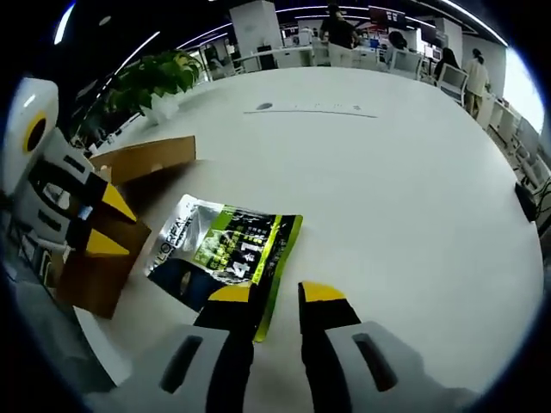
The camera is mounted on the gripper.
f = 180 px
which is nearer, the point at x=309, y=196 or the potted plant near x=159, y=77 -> Pretty sure it's the point at x=309, y=196.
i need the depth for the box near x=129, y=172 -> Roughly 15.8 centimeters from the viewpoint.
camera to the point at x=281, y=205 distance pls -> 19.5 centimeters or so.
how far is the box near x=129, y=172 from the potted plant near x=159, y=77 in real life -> Roughly 50.7 centimeters.
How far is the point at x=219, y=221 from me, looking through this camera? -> It's about 19.2 centimeters away.
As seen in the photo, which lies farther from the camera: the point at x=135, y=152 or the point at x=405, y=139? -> the point at x=405, y=139
